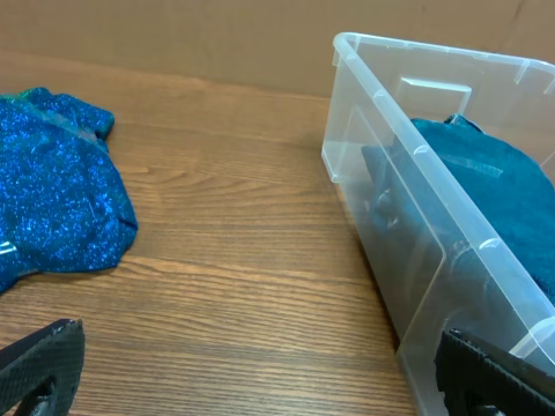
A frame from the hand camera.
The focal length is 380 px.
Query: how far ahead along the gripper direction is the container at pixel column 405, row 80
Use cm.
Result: 38.0cm
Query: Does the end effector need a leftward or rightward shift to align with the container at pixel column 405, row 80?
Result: Right
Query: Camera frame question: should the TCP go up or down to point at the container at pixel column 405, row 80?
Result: Up
